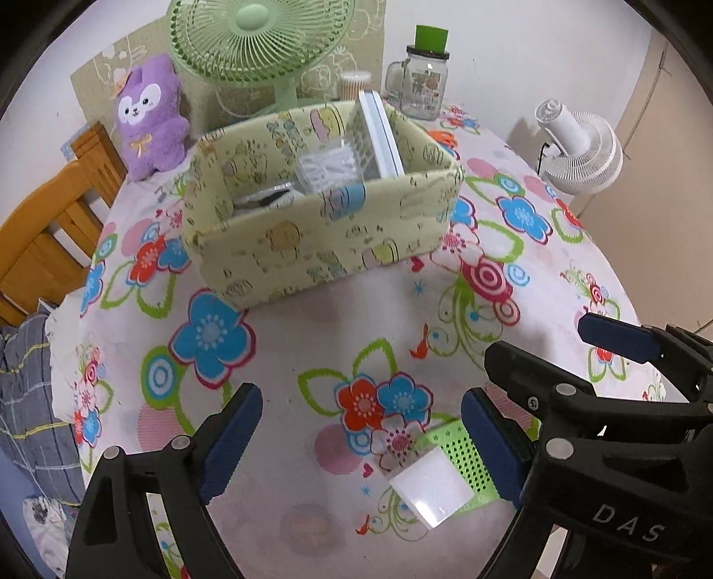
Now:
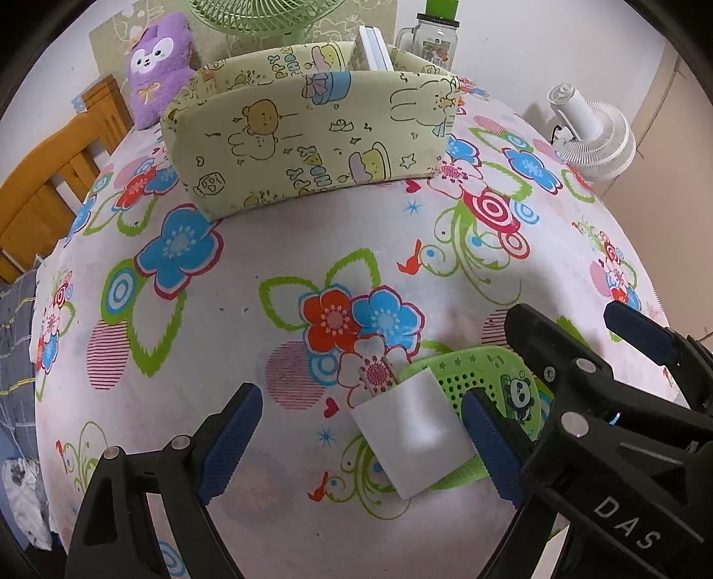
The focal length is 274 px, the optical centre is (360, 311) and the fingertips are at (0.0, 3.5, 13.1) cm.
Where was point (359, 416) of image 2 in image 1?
[388, 474]
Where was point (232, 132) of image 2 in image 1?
[257, 250]
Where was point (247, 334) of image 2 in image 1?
[294, 421]
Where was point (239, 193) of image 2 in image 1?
[264, 292]
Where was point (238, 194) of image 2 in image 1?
[263, 293]
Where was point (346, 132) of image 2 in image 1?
[360, 236]
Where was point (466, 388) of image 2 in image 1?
[466, 447]
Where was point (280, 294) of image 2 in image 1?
[317, 385]
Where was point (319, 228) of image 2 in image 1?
[341, 320]
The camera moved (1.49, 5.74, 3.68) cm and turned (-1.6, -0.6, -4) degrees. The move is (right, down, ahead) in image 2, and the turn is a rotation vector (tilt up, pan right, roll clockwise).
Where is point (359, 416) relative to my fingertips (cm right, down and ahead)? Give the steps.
Same point in image 1: (388, 474)
Lens distortion: too large to triangulate
Depth by eye ≈ 10.4 cm
Right of the camera ≈ 0.0 cm
Down from the camera ≈ 4.2 cm
Offset = (right, down, depth) - fingertips = (0.0, 4.2, 10.4) - (0.0, 3.5, 13.1) = (0.0, 0.7, -2.7) cm
Between the fingers? maybe
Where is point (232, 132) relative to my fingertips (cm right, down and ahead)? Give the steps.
Same point in image 1: (257, 250)
Lens distortion: too large to triangulate
Depth by eye ≈ 12.1 cm
Right of the camera ≈ -7.4 cm
Down from the camera ≈ -10.3 cm
Offset = (right, down, depth) - fingertips = (-7.4, -10.3, 12.1) - (0.0, 3.5, 13.1) = (-7.4, -13.8, -1.0) cm
Between the fingers? no
